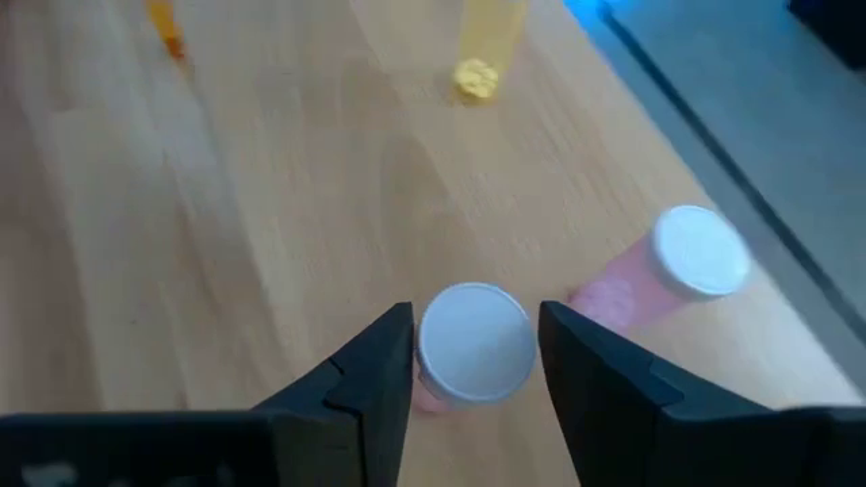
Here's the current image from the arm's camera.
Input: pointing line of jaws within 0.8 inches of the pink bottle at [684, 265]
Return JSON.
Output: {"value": false}
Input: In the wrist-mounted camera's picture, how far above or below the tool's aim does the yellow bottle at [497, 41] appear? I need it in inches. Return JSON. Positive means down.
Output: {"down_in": -2.8}
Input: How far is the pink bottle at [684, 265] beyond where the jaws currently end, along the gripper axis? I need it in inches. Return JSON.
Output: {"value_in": 0.3}
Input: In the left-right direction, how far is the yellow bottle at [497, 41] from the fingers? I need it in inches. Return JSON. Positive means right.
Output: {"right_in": 0.4}
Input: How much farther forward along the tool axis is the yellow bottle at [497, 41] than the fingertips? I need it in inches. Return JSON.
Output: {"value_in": 3.9}
